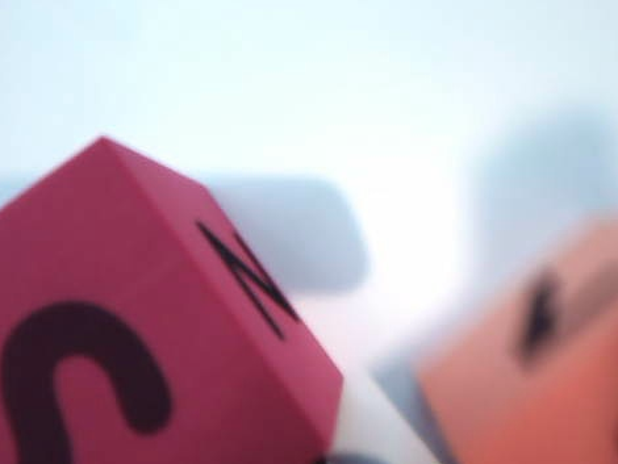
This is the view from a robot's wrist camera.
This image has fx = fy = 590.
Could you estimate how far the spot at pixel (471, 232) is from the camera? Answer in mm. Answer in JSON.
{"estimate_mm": 122}
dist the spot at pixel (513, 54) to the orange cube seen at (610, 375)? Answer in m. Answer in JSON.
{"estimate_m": 0.075}
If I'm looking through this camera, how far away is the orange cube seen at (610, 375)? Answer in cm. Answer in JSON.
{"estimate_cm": 7.1}
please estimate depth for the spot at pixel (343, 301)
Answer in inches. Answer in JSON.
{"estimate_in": 4.9}
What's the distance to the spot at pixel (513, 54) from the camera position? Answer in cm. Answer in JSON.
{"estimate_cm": 12.2}
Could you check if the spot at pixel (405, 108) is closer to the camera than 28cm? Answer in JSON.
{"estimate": true}
